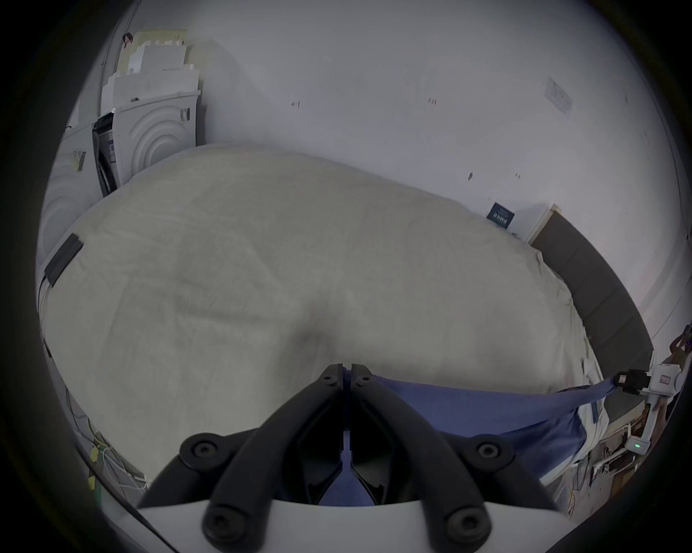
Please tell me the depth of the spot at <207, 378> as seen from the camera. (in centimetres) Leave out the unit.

18.4

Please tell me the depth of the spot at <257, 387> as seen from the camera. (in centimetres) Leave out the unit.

19.7

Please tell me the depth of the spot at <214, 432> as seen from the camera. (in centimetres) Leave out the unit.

14.5

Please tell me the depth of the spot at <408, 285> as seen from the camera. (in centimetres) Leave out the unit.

37.8

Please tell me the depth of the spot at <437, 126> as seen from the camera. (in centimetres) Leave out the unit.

74.7

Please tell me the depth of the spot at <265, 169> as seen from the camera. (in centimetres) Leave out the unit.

62.0

